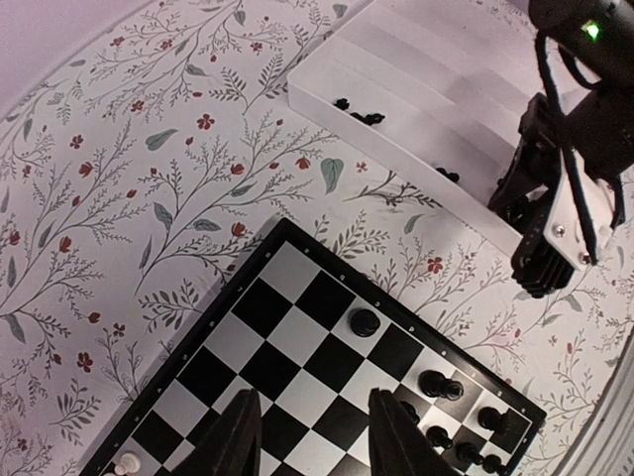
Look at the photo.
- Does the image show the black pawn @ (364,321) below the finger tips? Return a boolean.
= False
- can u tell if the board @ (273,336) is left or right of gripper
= left
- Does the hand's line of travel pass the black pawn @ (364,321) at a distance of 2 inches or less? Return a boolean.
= False
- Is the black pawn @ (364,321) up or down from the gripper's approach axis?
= down
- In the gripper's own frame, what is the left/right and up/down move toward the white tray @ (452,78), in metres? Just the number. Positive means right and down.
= (+0.147, -0.100)
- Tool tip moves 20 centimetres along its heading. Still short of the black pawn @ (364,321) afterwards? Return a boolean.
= False
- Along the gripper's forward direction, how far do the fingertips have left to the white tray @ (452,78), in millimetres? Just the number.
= 296
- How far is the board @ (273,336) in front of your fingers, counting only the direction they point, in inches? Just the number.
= 4.3
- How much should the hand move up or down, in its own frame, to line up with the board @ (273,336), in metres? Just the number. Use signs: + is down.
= +0.073
